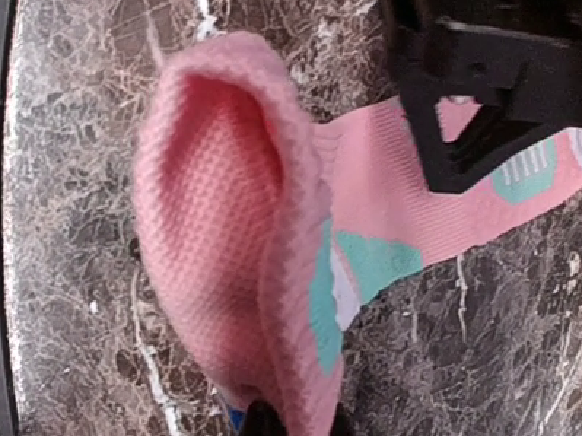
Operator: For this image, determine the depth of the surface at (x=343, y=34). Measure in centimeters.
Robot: 22.4
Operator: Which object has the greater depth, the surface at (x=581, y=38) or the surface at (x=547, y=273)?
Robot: surface at (x=547, y=273)
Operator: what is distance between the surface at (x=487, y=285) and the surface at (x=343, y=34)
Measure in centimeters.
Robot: 16.1
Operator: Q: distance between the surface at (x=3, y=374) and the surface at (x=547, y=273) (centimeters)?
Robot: 31.2
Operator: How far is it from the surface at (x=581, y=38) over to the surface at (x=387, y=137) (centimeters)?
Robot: 15.0
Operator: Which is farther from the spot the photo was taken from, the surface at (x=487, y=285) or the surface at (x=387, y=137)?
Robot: surface at (x=487, y=285)
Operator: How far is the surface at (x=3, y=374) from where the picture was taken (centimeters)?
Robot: 19.7
